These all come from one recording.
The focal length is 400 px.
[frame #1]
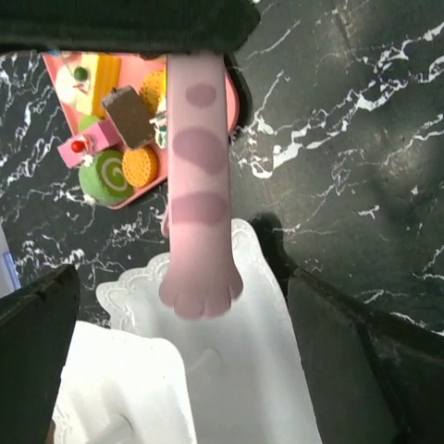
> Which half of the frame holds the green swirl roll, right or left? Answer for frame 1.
left
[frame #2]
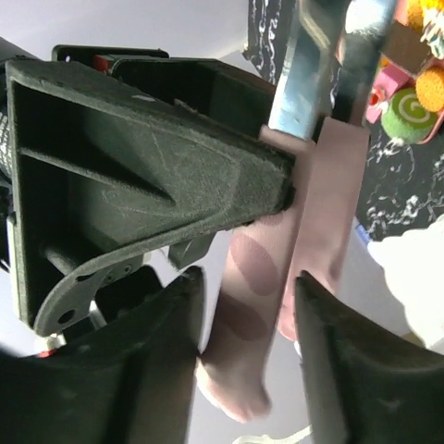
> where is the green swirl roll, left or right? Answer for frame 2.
right
